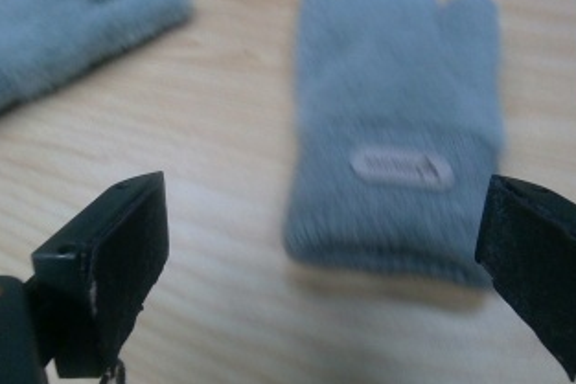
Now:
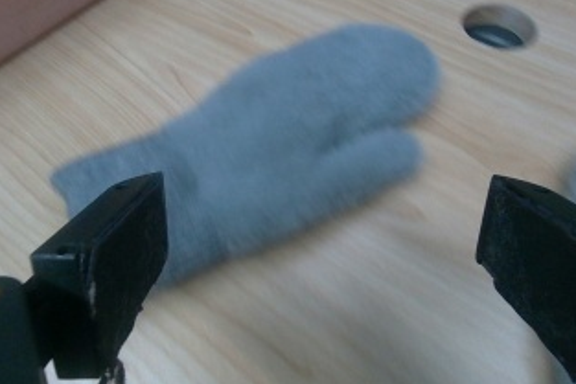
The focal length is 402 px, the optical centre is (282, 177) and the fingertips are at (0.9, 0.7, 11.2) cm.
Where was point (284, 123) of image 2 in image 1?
out of view
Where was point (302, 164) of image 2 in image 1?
[76, 8]
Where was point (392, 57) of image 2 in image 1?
out of view
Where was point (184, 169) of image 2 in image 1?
out of view
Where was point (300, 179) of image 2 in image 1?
[77, 19]
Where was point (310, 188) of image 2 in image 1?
[85, 24]
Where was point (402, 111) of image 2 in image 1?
out of view
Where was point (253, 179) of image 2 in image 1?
[28, 24]
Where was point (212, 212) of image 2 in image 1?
out of view
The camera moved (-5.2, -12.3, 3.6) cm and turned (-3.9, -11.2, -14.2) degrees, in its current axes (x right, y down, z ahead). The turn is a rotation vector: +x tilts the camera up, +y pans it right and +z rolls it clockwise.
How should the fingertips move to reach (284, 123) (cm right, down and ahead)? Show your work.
In image 1: out of view, so can't triangulate
Estimated depth ≈ 19.9 cm
Right of the camera = (x − centre x) × depth ÷ focal length = (284 − 282) × 19.9 ÷ 402 = 0.1 cm
Down from the camera = (y − centre y) × depth ÷ focal length = (123 − 177) × 19.9 ÷ 402 = -2.7 cm
From the fingertips = (right, down, depth) − fingertips = (0.1, -2.7, 19.9) − (0.9, 0.7, 11.2) = (-0.8, -3.4, 8.7) cm
Between the fingers? no
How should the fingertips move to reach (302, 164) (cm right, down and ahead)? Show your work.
In image 1: (76, 8)
Lens distortion: small
Without the rotation = (76, 8) rotated by (3.9, 11.2, 14.2) degrees = (209, -47)
Shift in y = -47 − 164 = -211 px
Pixels from centre = -47 − 177 = -224 px
Depth = (focal length × move down − pixels from centre × move ahead) ÷ shift = (402 × (-12.3) − (-224) × 3.6) ÷ (-211) = (-4944.6 − (-806.4)) ÷ (-211) = -4138.2 ÷ (-211) = 19.6 cm
Right of the camera = (x − centre x) × depth ÷ focal length = (302 − 282) × 19.6 ÷ 402 = 1.0 cm
Down from the camera = (y − centre y) × depth ÷ focal length = (164 − 177) × 19.6 ÷ 402 = -0.6 cm
From the fingertips = (right, down, depth) − fingertips = (1.0, -0.6, 19.6) − (0.9, 0.7, 11.2) = (0.1, -1.3, 8.4) cm
Between the fingers? no
